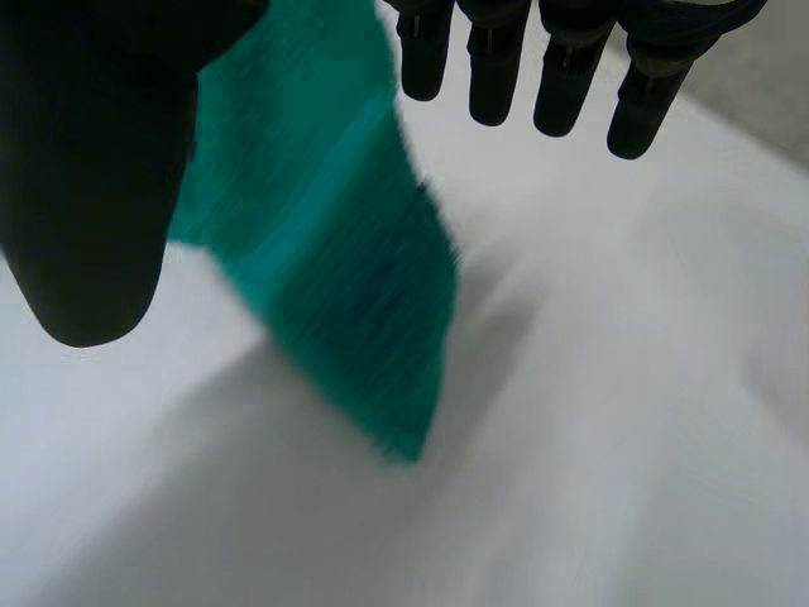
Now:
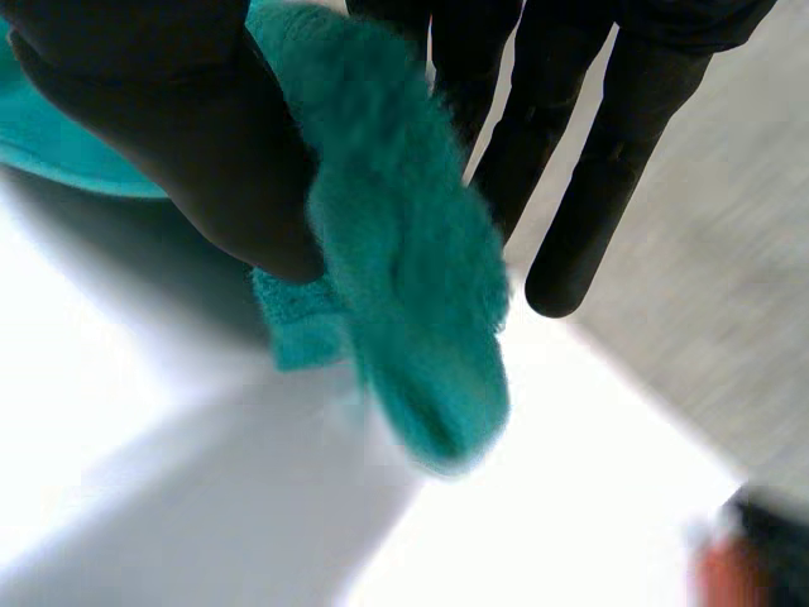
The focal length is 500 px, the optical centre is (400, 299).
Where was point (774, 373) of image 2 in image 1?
out of view
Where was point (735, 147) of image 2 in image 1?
out of view
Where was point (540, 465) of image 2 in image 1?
[674, 223]
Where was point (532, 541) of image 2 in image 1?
[671, 273]
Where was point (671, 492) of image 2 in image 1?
[805, 241]
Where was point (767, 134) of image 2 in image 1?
out of view
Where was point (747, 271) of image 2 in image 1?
out of view
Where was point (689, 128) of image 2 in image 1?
out of view
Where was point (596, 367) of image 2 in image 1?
[728, 141]
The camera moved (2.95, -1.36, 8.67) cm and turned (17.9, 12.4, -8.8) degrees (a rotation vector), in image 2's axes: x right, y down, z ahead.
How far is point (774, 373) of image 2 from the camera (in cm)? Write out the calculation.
Match in image 1: out of view, so can't triangulate
Estimated depth ≈ 47.5 cm
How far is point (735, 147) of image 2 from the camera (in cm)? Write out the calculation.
Match in image 1: out of view, so can't triangulate
Estimated depth ≈ 45.3 cm
